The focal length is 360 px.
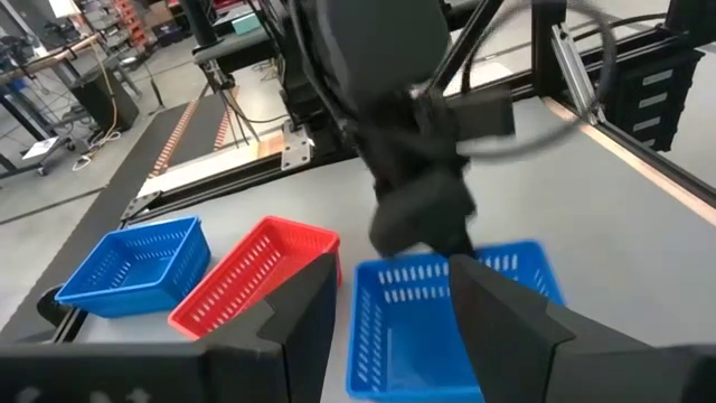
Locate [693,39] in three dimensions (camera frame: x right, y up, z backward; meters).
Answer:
(0.503, 0.250, -0.545)

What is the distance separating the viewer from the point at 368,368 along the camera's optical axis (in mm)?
275

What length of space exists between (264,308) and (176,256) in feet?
1.34

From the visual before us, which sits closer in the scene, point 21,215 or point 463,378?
point 463,378

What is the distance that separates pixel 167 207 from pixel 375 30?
0.59 metres

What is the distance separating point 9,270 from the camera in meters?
2.44

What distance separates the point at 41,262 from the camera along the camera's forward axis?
240.1 cm

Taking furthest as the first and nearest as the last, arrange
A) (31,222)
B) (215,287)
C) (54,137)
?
(54,137), (31,222), (215,287)

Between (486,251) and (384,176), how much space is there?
112 mm

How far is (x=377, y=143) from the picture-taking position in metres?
0.24

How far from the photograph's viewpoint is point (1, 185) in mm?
3764

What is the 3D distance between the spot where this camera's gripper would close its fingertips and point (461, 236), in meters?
0.17

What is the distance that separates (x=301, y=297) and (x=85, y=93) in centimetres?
470.0

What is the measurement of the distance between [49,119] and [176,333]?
5.06 metres

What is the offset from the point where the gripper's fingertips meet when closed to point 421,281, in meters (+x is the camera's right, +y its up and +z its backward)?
(0.044, -0.050, -0.218)

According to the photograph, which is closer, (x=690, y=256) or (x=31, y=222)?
(x=690, y=256)

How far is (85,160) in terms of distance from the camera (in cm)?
361.7

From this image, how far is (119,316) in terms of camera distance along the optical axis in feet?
1.49

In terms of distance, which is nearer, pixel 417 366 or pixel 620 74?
pixel 417 366

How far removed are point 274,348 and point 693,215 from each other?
0.43 m

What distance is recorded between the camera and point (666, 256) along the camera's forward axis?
12.52 inches

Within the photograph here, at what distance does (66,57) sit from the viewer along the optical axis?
364.7 centimetres

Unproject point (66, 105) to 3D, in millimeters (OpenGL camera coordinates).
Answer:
(-3428, 1152, -4168)

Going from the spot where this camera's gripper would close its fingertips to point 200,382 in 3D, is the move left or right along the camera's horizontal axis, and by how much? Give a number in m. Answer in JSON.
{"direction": "left", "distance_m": 0.026}

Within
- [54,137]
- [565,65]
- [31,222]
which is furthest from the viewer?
[54,137]

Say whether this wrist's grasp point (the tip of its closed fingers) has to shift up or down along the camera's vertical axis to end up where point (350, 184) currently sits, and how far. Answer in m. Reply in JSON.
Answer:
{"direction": "up", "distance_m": 0.049}

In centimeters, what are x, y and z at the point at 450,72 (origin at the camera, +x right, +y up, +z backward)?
(12.9, 19.2, -52.4)
